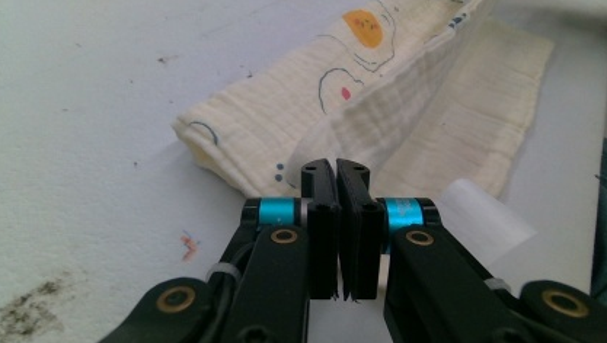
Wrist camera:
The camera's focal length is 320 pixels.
> I'm trying to figure out if the point at [117, 79] or the point at [565, 47] is closer to the camera. Which?
the point at [117, 79]
> If I'm looking through this camera, how far away is the point at [272, 159]?
about 144 millimetres
> In terms of distance from the camera, does the point at [259, 207] exceed the point at [157, 321]?
yes
> What depth would a depth sensor at the camera report for the point at [552, 95]?
about 237 millimetres
> What's the distance to the point at [588, 172] from the camera position?
about 190 millimetres
